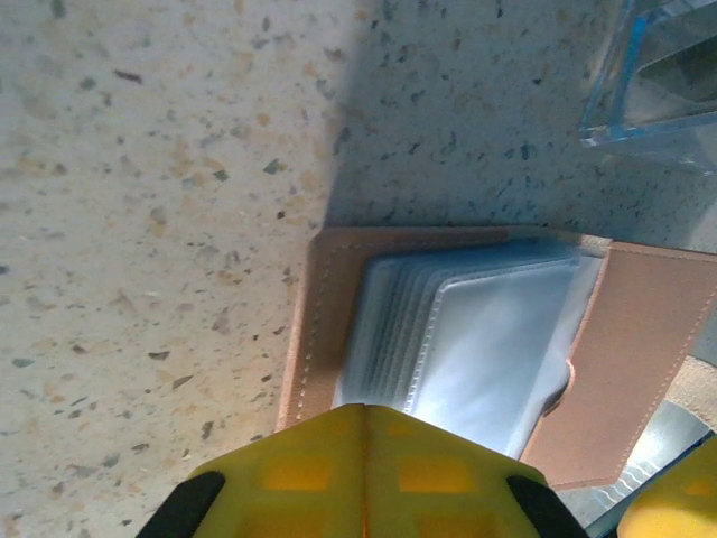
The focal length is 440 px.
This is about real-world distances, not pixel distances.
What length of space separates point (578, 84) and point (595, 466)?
14.7 cm

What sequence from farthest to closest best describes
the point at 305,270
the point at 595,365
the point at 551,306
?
the point at 595,365 → the point at 551,306 → the point at 305,270

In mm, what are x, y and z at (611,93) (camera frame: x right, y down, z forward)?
(69, -48, 117)

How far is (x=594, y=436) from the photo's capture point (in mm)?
165

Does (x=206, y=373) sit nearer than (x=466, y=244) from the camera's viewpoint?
Yes

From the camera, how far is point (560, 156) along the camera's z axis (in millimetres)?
118

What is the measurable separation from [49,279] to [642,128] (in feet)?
0.49

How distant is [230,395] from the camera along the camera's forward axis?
8.7cm

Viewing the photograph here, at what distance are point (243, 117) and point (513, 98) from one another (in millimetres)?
64

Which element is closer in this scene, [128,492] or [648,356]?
[128,492]

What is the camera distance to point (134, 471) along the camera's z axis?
8.1 centimetres

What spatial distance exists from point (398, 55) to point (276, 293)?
0.05 meters

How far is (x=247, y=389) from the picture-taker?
0.09m

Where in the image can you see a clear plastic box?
(660, 79)

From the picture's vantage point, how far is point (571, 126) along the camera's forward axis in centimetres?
11.6

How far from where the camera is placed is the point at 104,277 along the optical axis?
2.54 inches

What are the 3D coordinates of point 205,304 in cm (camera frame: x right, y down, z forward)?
(-2.7, 0.6, 7.6)

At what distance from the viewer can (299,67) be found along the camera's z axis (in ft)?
0.22

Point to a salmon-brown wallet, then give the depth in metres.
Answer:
(319,326), 0.086 metres
